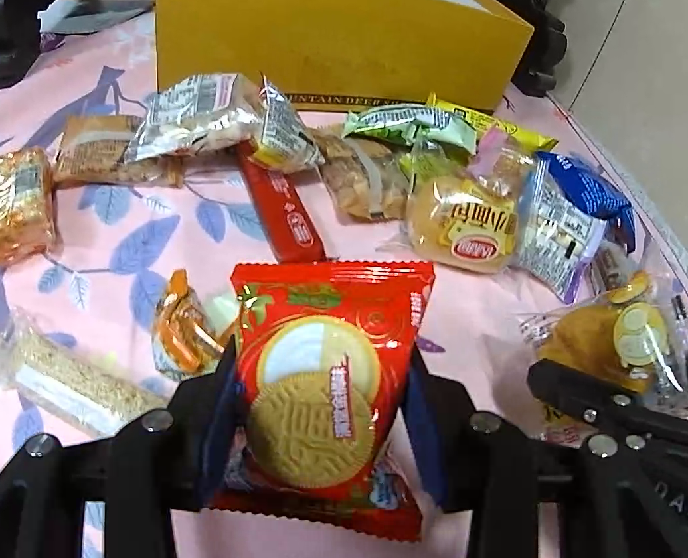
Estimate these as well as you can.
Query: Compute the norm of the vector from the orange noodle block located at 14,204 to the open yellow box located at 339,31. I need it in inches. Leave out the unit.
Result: 10.0
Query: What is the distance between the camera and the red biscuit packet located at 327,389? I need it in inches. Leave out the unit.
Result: 3.9
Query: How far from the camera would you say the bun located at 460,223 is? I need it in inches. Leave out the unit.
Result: 9.0
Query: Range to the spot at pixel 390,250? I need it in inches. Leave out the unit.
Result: 10.0
